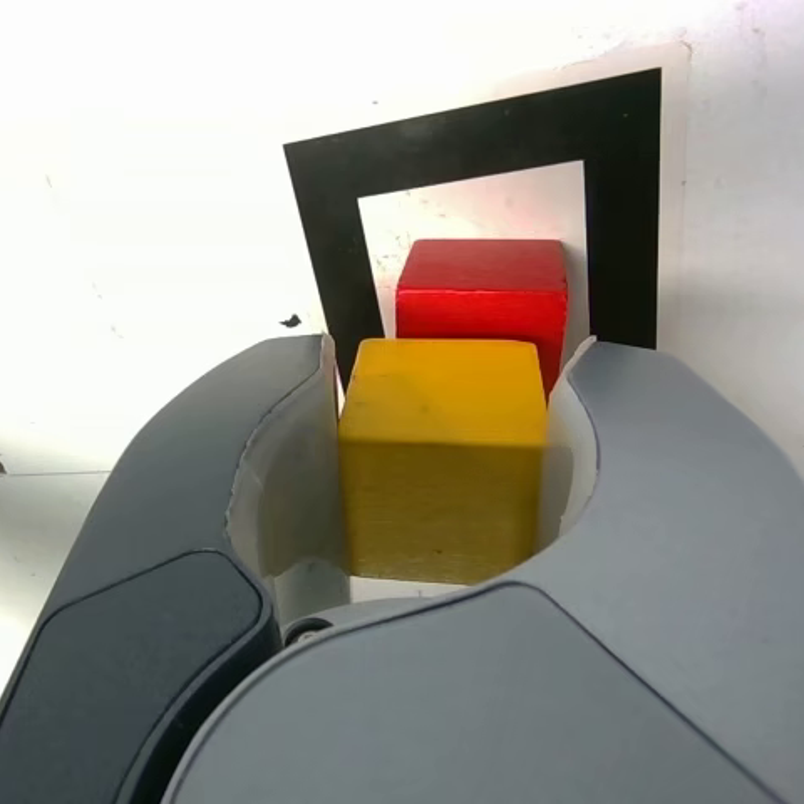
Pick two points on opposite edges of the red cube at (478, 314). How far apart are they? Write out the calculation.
Physical span ~ 3.7 cm
Endpoints: (396, 314), (566, 314)
Span in pixels = 566 - 396 = 170 px
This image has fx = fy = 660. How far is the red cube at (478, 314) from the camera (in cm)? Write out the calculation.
Distance = focal length * physical span / span in pixels = 660 * 3.7 / 170 = 14.4 cm
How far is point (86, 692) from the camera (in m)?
0.063
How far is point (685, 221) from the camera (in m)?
0.172
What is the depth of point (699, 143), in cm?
16.2
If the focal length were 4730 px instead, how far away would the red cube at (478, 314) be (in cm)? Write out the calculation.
Distance = focal length * physical span / span in pixels = 4730 * 3.7 / 170 = 102.9 cm
